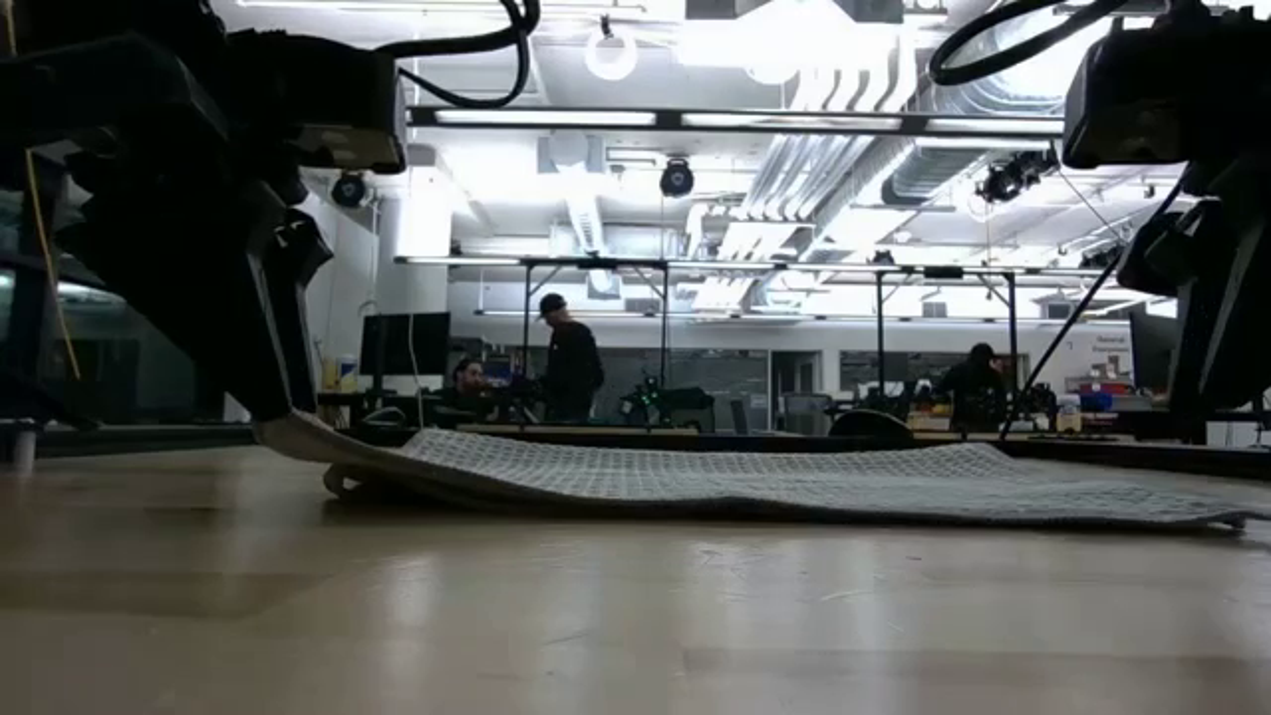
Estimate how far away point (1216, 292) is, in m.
0.24
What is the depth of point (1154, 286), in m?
0.31
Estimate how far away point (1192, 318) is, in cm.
24.4
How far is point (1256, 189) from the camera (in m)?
0.20
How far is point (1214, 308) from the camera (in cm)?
24.4
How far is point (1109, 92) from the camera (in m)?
0.24
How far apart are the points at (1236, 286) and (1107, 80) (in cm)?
8.7
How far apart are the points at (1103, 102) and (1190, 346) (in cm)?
9.6
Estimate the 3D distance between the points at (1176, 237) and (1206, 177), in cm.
2.8
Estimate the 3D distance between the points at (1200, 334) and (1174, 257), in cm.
3.7
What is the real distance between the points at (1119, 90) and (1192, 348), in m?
0.10
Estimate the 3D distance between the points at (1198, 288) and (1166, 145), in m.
0.06
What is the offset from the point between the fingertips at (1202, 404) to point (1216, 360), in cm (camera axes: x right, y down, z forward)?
-0.7, -1.5, -1.3
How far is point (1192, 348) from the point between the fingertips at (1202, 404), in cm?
2.6
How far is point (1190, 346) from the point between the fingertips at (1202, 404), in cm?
2.7
